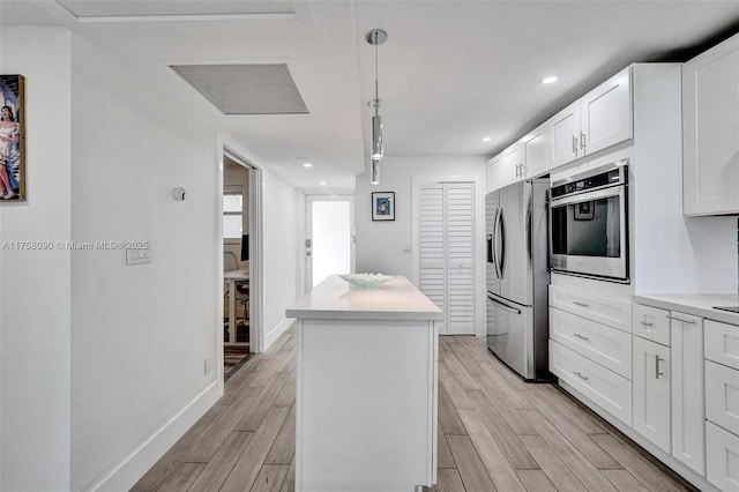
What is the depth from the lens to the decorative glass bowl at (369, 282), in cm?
235.5
